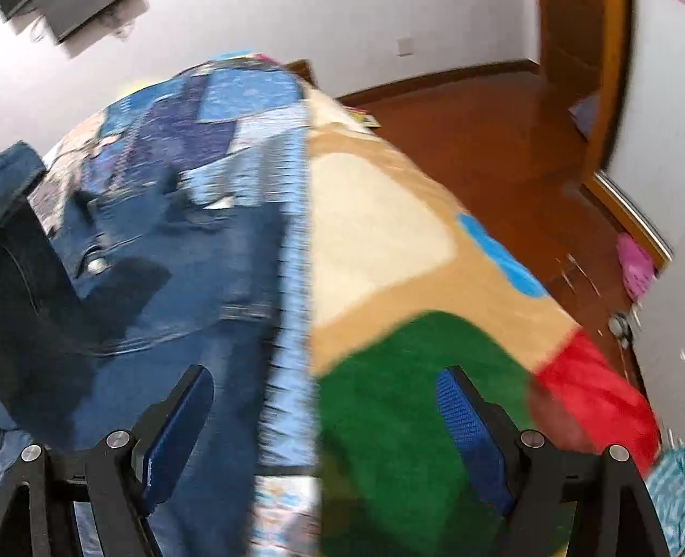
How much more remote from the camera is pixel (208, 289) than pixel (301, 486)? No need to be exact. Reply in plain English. About 9 centimetres.
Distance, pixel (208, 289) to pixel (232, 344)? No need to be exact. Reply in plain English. They're about 6 centimetres apart.
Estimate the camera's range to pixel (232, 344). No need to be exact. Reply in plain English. 21 centimetres from the camera.
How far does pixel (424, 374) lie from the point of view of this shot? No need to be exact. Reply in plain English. The camera is 18 centimetres from pixel (424, 374).
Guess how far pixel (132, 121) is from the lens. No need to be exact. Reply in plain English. 54 centimetres, roughly.
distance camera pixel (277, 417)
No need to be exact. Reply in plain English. Approximately 18 centimetres.
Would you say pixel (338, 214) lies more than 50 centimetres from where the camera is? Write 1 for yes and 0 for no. 0
